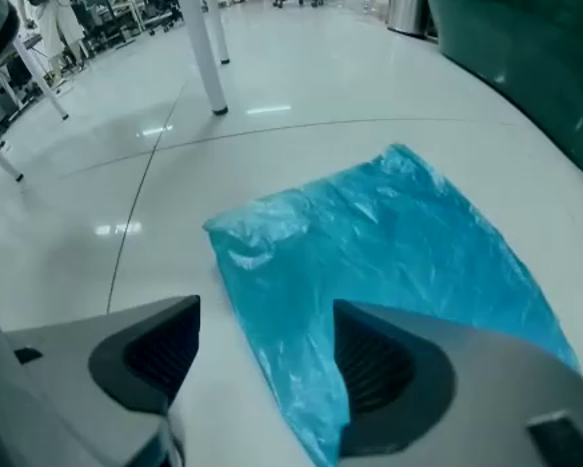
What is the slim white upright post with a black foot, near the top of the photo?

A table leg

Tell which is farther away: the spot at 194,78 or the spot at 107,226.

The spot at 194,78

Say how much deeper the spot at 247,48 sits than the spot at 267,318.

0.373 m

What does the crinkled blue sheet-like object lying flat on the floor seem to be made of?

It seems to be made of thin, shiny plastic.

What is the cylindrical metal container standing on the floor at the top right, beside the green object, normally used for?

It looks like a trash can, which is normally used for holding rubbish.

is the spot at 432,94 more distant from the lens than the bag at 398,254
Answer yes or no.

Yes

